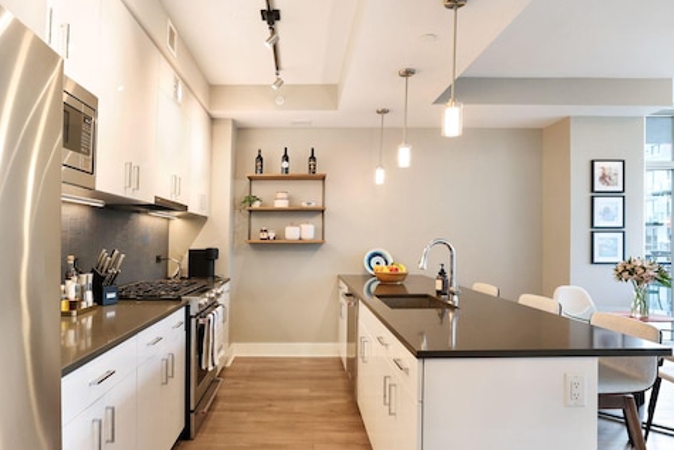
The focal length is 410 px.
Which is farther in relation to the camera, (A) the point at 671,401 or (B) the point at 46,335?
(A) the point at 671,401

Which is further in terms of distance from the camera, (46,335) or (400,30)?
(400,30)

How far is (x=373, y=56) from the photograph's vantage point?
298 centimetres

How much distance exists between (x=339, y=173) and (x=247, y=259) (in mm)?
1462

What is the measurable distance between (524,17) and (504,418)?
108 inches

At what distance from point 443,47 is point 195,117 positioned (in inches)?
87.2

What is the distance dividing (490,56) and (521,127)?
1.62 meters

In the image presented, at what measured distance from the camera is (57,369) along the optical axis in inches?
41.3

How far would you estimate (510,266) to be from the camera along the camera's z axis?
198 inches

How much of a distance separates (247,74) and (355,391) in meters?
3.04

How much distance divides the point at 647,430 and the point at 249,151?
4.26 m

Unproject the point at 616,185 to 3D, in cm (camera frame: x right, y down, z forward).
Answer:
(294, -41, 463)

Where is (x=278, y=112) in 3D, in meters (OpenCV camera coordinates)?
(-0.62, -1.16, 4.30)

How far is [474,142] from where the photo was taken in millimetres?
5038

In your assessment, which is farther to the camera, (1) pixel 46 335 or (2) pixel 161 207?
(2) pixel 161 207

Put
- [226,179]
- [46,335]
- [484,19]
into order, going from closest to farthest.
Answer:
[46,335], [484,19], [226,179]

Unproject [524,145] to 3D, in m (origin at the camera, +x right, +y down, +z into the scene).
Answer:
(2.18, -0.93, 5.08)

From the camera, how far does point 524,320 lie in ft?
7.02

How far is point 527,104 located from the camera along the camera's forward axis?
4.22m

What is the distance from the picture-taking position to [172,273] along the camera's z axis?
13.6 feet

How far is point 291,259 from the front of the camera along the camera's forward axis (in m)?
4.80

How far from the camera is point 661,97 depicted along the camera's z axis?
426 cm

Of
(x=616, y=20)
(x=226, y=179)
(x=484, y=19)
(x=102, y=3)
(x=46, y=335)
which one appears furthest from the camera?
(x=226, y=179)
